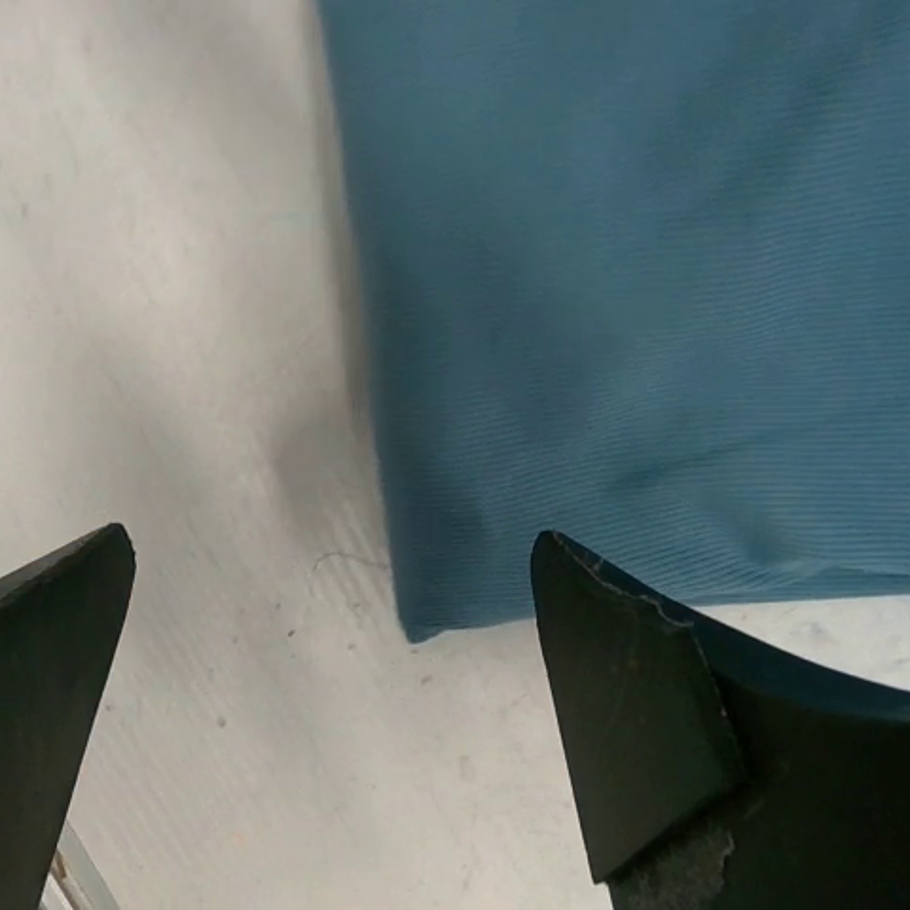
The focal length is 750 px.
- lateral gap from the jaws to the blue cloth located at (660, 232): right: 80 millimetres
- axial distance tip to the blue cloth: 78 millimetres
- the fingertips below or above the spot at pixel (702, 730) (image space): above
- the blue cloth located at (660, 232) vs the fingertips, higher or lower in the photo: higher
